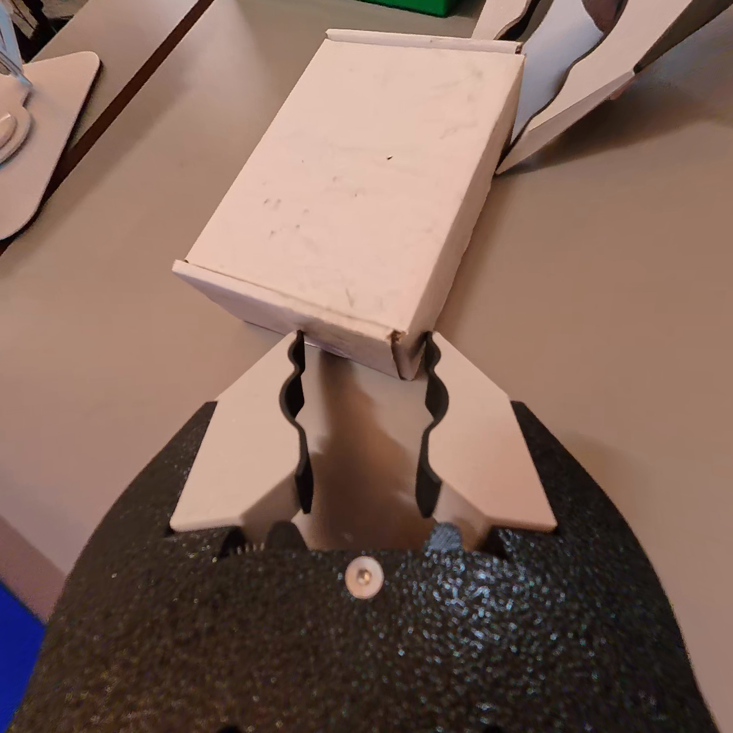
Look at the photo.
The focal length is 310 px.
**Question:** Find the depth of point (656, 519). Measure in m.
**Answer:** roughly 0.12 m

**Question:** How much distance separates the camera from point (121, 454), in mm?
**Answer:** roughly 171 mm

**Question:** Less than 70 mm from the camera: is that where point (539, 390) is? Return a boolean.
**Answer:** false

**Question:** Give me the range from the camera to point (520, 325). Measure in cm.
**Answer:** roughly 16 cm

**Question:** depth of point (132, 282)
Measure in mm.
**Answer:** roughly 209 mm

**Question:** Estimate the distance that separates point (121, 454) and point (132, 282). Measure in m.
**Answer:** roughly 0.12 m

